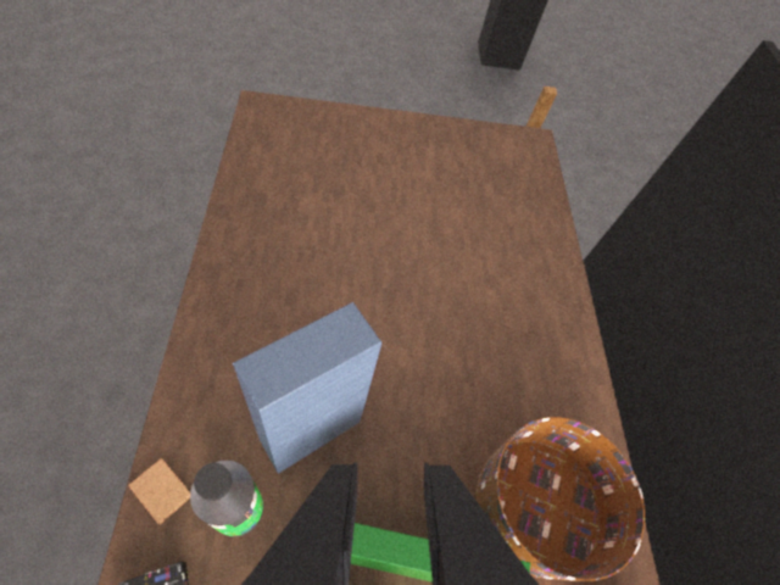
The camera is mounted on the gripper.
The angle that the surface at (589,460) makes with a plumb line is 3°.
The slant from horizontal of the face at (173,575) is 0°.
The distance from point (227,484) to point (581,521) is 45.3 centimetres.
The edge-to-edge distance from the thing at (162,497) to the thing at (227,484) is 2.8 centimetres.
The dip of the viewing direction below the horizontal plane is 57°.
